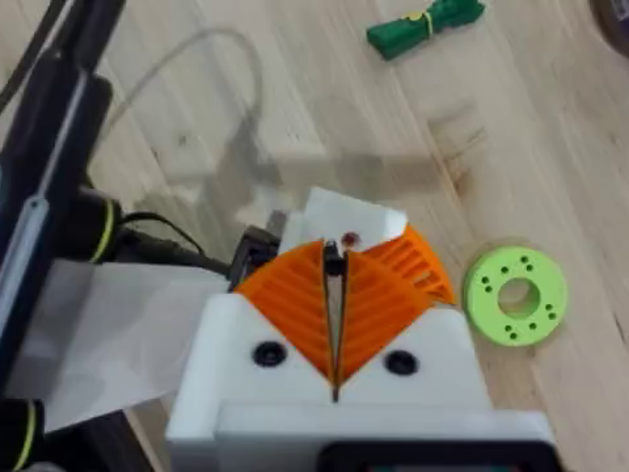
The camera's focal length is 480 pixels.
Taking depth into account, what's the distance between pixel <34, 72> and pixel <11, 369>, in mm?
Best guess: 75 millimeters.
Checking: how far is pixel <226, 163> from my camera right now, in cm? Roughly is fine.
Approximately 42 centimeters.
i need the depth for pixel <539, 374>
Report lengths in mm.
The depth is 445 millimeters.
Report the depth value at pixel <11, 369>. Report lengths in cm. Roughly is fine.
Close to 12 centimeters.
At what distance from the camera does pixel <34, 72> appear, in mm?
118 millimeters from the camera.
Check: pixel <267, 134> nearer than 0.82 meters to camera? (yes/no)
Yes.
